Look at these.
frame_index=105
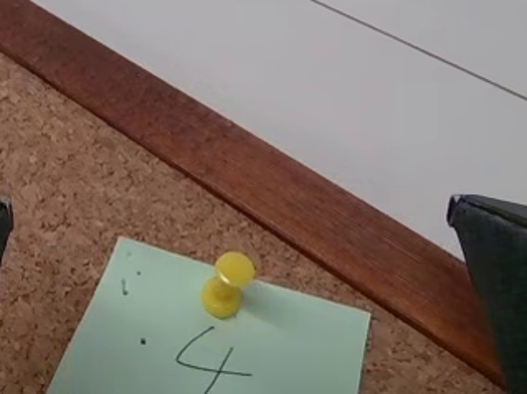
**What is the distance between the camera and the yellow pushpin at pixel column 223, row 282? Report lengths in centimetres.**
The depth is 11.7 cm.

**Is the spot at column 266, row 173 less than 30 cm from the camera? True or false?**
True.

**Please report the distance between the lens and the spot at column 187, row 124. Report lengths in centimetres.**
14.6 cm, roughly.

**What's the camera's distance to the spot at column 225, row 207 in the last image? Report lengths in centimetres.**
It's about 13.7 cm away.

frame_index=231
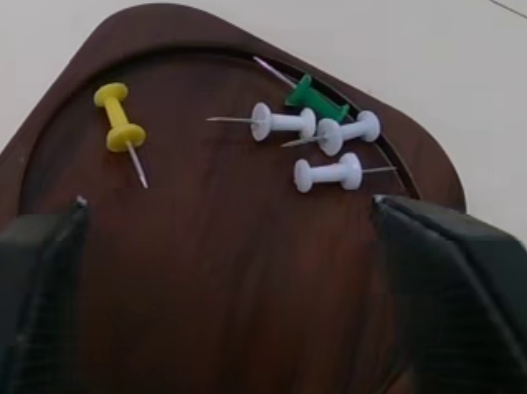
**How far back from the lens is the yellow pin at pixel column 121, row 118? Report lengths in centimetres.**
Its depth is about 15.1 cm.

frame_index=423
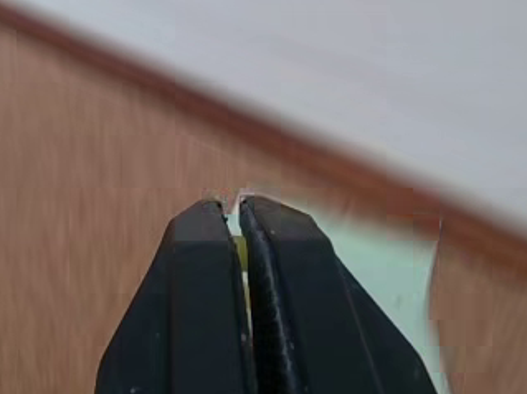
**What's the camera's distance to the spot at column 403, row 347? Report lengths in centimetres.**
7.2 cm.

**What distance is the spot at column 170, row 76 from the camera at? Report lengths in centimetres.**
Looks like 22.5 cm.

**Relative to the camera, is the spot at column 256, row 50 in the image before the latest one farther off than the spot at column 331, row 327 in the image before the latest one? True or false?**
True.

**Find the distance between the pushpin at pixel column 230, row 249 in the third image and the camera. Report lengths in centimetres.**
The depth is 7.8 cm.

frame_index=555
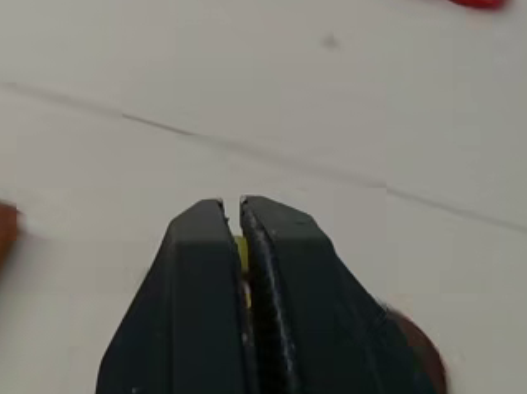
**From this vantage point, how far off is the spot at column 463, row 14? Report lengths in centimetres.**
Estimated at 41.2 cm.

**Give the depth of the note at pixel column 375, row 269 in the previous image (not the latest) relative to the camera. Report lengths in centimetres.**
Roughly 16.4 cm from the viewpoint.

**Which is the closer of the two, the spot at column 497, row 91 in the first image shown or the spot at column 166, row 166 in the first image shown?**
That would be the spot at column 166, row 166 in the first image shown.

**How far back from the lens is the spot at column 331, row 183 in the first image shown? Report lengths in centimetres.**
That's 14.1 cm.

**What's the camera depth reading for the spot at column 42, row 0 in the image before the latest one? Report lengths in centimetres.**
About 30.3 cm from the camera.

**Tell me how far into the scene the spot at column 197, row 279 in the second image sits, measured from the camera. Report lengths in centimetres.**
Roughly 14.5 cm.

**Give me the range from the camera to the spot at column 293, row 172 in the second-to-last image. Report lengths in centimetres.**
It's 19.2 cm away.

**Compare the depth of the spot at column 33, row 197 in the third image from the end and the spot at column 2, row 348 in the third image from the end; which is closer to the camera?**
Closer: the spot at column 2, row 348 in the third image from the end

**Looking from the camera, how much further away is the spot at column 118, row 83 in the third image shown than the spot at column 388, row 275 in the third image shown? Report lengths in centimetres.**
The spot at column 118, row 83 in the third image shown is 5.9 cm farther back.

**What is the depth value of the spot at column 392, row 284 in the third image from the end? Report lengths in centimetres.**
Approximately 10.3 cm.

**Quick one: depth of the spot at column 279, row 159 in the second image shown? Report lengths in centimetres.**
The depth is 16.7 cm.

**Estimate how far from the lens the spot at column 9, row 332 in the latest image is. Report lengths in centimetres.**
The camera is 16.9 cm from the spot at column 9, row 332 in the latest image.

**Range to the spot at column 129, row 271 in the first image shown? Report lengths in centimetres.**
About 12.3 cm from the camera.

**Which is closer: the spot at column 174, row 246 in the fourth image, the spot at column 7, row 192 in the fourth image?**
The spot at column 174, row 246 in the fourth image is closer.

